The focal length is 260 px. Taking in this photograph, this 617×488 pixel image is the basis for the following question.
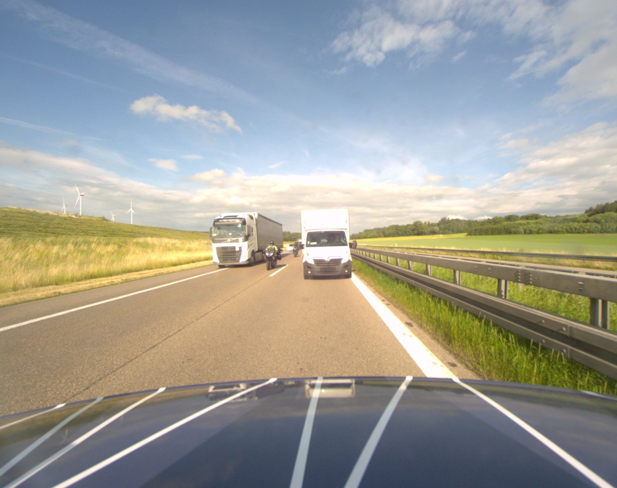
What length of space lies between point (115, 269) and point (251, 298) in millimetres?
13084

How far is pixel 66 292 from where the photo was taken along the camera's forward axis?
35.5 ft

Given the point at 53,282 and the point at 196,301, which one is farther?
the point at 53,282

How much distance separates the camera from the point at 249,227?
720 inches

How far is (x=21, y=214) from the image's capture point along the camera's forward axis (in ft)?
188

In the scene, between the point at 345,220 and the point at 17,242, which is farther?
the point at 17,242

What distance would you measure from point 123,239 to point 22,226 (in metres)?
12.3

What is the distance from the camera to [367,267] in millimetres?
12683

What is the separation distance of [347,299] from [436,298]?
9.69 feet

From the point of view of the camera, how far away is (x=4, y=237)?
28546mm

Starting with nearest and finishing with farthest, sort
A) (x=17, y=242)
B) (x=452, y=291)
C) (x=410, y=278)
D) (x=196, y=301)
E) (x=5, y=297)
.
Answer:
(x=452, y=291), (x=410, y=278), (x=196, y=301), (x=5, y=297), (x=17, y=242)

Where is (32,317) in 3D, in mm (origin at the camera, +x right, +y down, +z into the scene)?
(-7111, 1896, 7183)

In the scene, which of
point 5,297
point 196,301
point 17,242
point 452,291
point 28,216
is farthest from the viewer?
point 28,216

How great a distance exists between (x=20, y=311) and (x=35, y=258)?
53.7 ft

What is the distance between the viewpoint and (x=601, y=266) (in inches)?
560

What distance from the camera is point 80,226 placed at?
53918 mm

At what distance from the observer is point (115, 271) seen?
54.2 ft

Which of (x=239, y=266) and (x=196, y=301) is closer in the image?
(x=196, y=301)

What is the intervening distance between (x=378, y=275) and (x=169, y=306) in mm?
7046

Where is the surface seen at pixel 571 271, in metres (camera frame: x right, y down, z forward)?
(14.35, 1.48, 13.63)

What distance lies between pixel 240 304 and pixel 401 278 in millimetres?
4504

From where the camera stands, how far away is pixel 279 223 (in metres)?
31.0

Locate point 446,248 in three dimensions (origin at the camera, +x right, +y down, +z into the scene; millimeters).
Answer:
(19047, 558, 35124)
